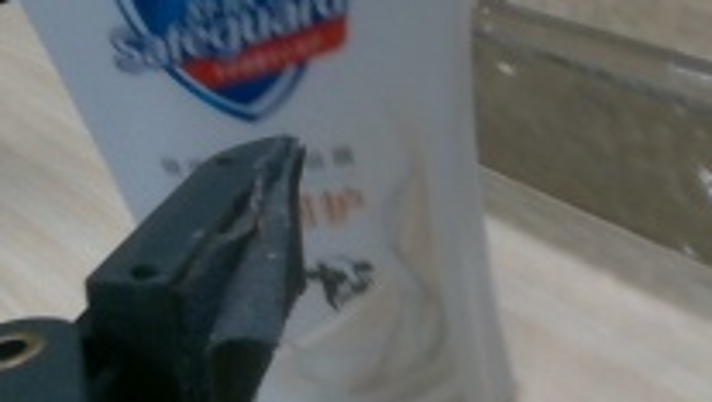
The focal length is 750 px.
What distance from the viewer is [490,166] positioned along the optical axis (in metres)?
0.349

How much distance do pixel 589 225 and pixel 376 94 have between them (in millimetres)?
181

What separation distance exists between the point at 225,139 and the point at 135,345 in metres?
0.095

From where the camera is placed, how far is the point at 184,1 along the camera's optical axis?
0.146 meters

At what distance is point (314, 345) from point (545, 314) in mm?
112

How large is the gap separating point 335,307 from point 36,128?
31.3cm

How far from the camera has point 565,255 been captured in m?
0.301

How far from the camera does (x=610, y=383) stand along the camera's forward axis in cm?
25.5

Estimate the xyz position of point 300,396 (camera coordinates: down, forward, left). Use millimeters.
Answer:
(54, 221, 14)

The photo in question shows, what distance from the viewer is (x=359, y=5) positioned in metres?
0.149

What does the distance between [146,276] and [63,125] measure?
1.316 ft

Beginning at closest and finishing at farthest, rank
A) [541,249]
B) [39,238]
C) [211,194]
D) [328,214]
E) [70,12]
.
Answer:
[211,194] < [70,12] < [328,214] < [541,249] < [39,238]

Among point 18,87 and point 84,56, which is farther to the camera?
point 18,87

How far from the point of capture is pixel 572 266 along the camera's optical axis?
296mm

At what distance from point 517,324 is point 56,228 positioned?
22.2cm

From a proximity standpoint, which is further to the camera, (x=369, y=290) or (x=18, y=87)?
(x=18, y=87)

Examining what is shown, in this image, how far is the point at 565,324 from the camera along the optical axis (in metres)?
0.276

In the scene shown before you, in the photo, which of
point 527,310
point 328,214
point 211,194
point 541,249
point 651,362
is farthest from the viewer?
point 541,249

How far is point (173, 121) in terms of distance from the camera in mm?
164

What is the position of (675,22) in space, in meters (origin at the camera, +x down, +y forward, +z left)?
(-0.101, 0.395, -0.181)

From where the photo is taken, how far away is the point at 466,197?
19.0 centimetres

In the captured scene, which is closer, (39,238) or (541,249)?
(541,249)

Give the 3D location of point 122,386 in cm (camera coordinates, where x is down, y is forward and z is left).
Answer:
(1.7, 7.5, 2.1)
